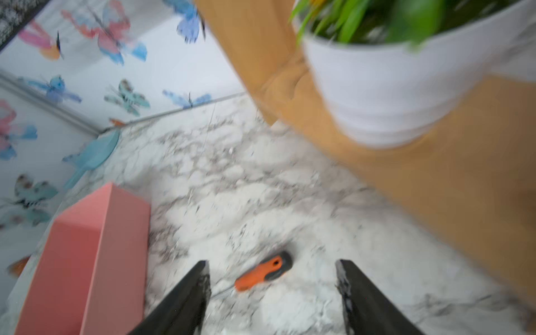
the screwdriver horizontal offset from tool tip	right: 0.3 in
tool tip to the screwdriver along axis	3.6 in
